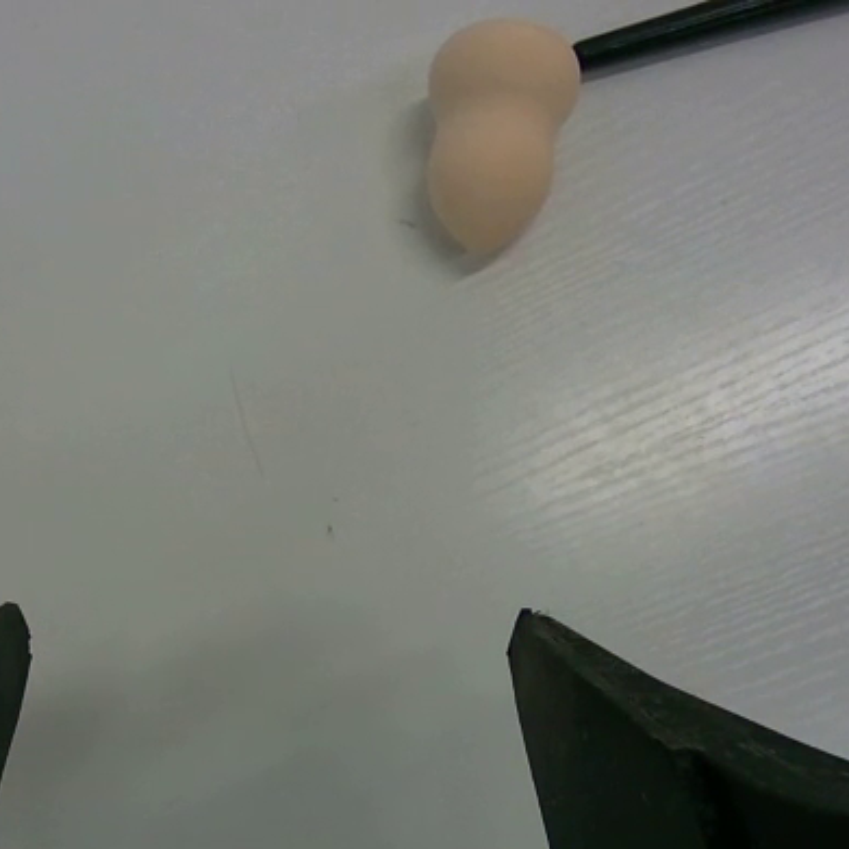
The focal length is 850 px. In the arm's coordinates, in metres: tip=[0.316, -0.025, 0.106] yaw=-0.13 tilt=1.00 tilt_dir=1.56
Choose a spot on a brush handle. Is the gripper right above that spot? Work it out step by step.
Brush handle: at (598, 55)
Spot straight below the gripper: (346, 625)
Offset right in the image ≈ 0.077 m
Offset up in the image ≈ 0.158 m
Image right, in the arm's axes = (cos(yaw), sin(yaw)) = (cos(-0.13), sin(-0.13)) = (0.992, -0.130)
Image up, in the arm's axes = (-sin(yaw), cos(yaw)) = (0.130, 0.992)
Move = offset right × image right + offset up × image up = 0.077 × (0.992, -0.130) + 0.158 × (0.130, 0.992) = (0.097, 0.147) m
Target = tip + move = (0.316, -0.025) + (0.097, 0.147) = (0.413, 0.122) m
Distance to move = √(0.097² + 0.147²) = 0.176 m
Lined up (within 0.02 m)? 0.176 ≥ 0.02, so no
